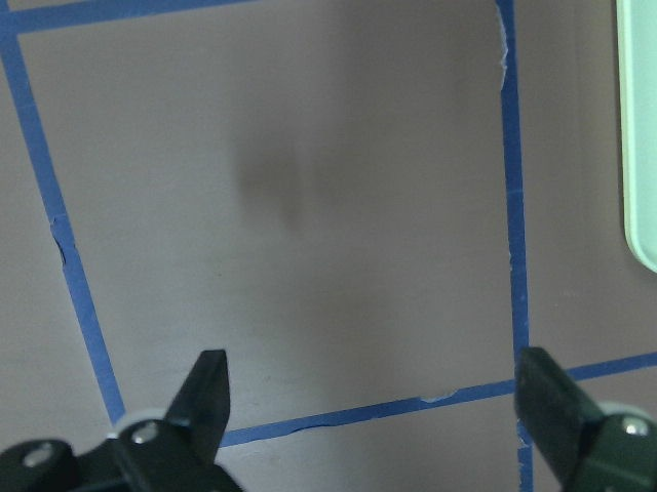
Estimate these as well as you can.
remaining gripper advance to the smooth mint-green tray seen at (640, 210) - 5.0in.
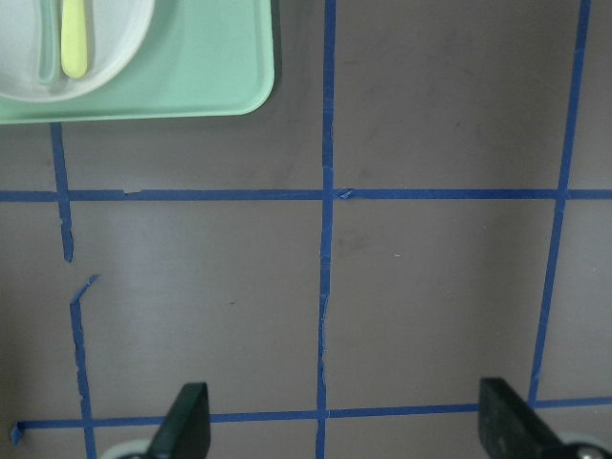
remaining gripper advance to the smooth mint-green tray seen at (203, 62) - 9.6in.
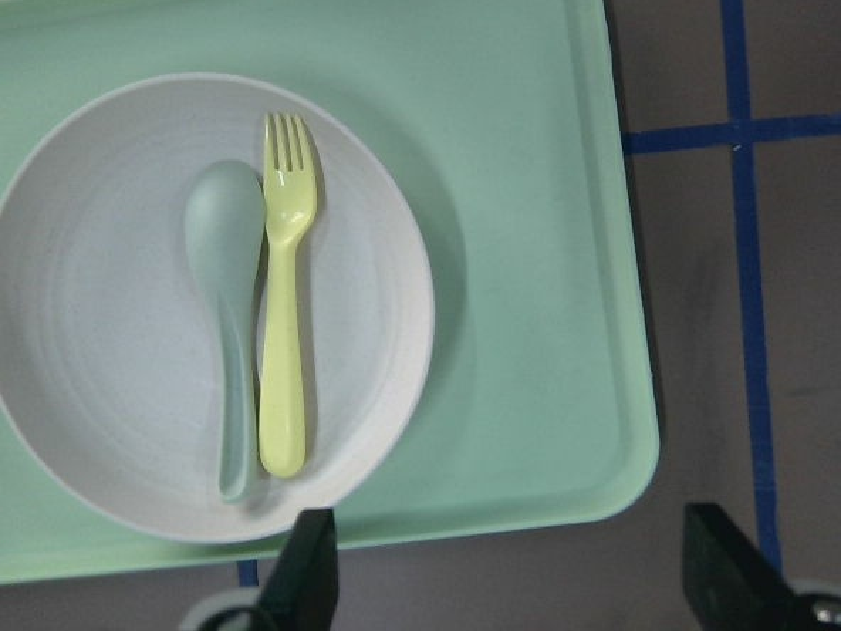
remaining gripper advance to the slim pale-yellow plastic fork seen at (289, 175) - 5.5in.
